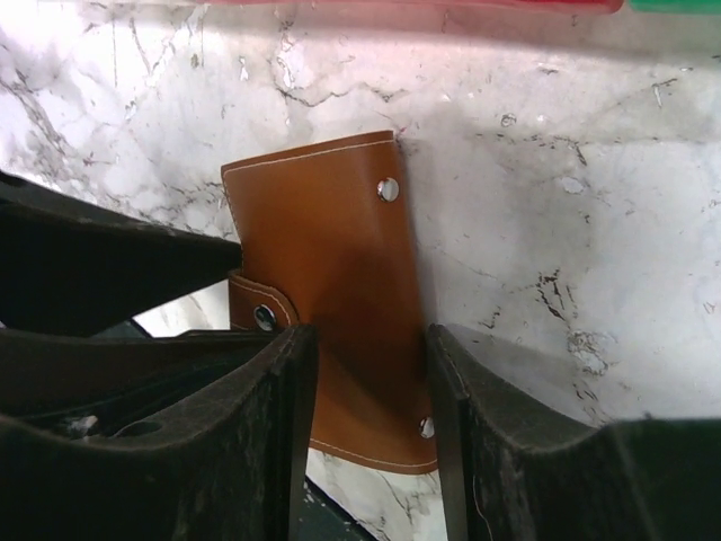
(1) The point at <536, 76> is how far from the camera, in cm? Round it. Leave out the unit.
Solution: 12
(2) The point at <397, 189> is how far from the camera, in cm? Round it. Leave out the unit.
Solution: 14
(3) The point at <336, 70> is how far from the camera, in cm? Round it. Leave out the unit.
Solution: 16
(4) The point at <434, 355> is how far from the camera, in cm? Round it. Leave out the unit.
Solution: 12
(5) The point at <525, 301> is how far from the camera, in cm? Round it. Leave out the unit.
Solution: 13
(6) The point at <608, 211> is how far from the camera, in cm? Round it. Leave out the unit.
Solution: 11
